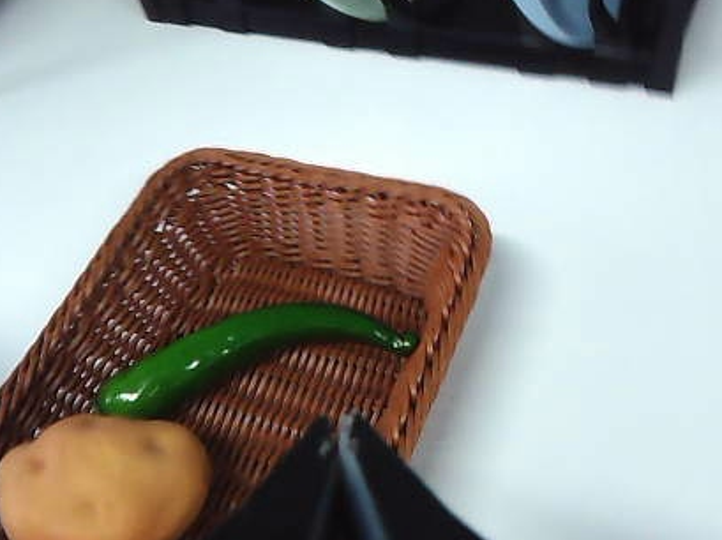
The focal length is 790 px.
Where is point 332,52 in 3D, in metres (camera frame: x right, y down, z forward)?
(-0.021, -0.161, 0.589)

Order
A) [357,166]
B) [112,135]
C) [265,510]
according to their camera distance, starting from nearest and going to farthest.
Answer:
[265,510] → [357,166] → [112,135]

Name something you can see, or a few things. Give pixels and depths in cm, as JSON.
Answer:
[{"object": "basket", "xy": [442, 240], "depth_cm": 40.1}, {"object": "cucumber", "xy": [240, 359], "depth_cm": 39.8}]

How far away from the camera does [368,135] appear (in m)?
0.531

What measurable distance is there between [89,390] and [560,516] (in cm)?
24.0

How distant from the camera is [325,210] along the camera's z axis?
0.428m

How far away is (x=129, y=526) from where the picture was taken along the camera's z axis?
1.079 ft

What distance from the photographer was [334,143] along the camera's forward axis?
1.746 feet

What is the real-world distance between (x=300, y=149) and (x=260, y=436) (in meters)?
0.215

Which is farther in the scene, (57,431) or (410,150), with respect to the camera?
(410,150)

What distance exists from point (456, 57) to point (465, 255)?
0.228m

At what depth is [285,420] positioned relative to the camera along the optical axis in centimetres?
39.9

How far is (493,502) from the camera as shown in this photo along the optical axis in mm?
371

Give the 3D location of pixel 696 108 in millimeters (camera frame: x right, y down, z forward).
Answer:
(204, -98, 493)

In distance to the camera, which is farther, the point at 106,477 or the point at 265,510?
the point at 106,477

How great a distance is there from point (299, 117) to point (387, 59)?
79 mm

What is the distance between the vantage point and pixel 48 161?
1.882 feet

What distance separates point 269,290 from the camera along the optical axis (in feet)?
1.484
